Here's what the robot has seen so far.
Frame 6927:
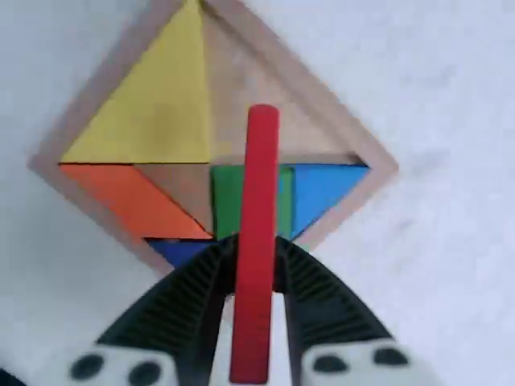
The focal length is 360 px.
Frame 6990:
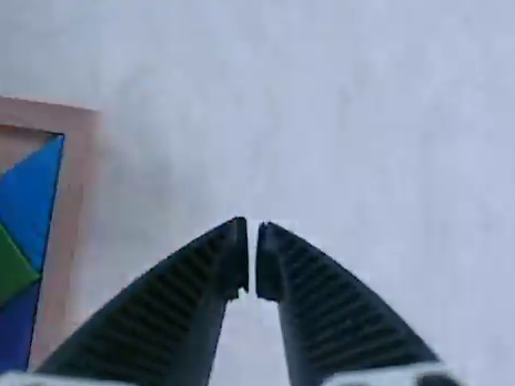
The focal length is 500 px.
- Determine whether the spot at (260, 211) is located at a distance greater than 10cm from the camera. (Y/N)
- Y
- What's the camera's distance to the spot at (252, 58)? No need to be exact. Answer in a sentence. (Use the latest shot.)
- From the lens, the spot at (252, 58) is about 18cm away.
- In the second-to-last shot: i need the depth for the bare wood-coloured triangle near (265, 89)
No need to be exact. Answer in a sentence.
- Seen from the camera, the bare wood-coloured triangle near (265, 89) lies at a depth of 16cm.
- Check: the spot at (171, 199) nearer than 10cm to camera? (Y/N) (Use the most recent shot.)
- N
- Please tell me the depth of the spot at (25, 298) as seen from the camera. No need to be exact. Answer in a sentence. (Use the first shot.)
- The camera is separated from the spot at (25, 298) by 19cm.
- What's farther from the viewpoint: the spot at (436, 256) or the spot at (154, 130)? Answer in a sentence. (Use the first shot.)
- Ranking the spot at (436, 256) and the spot at (154, 130) by depth, the farther comes out as the spot at (436, 256).
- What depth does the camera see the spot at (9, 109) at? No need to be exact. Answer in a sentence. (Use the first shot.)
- As far as I can tell, the spot at (9, 109) is 16cm from the camera.
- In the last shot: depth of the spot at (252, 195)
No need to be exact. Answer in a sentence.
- Along the camera's viewing axis, the spot at (252, 195) is 18cm out.
